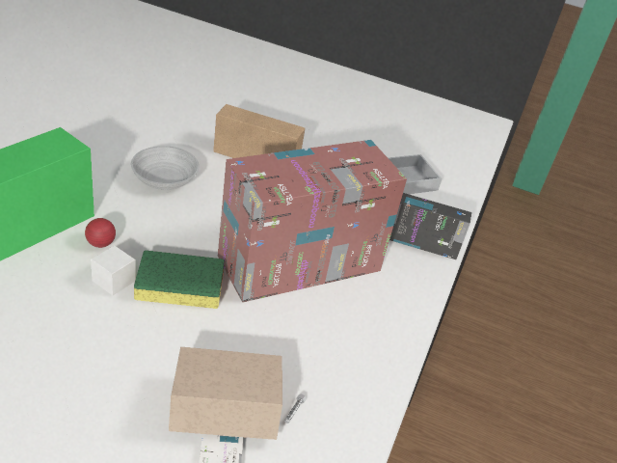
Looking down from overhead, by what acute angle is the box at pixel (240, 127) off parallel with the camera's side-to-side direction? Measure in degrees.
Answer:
18
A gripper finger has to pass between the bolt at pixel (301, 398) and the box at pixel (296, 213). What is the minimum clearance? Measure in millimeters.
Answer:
162
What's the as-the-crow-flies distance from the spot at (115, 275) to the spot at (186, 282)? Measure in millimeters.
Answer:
88
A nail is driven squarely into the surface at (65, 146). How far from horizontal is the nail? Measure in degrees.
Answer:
90
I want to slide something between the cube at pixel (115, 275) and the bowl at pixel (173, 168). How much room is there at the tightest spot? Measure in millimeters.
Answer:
158
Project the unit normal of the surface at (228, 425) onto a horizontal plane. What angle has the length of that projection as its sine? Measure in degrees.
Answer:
79
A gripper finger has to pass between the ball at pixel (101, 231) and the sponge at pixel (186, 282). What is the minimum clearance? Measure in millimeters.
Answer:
52
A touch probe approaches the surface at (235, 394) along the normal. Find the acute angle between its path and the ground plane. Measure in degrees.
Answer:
79
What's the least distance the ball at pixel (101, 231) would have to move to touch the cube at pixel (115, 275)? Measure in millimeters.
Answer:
30
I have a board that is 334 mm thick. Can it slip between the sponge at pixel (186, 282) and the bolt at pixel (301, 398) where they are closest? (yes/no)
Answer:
No.
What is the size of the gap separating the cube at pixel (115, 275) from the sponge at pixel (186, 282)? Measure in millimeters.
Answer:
4
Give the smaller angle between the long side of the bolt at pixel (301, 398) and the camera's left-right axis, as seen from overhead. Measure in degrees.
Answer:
64
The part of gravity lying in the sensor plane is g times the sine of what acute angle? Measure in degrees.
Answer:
51
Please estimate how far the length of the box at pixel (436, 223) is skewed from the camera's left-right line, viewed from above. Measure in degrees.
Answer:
16
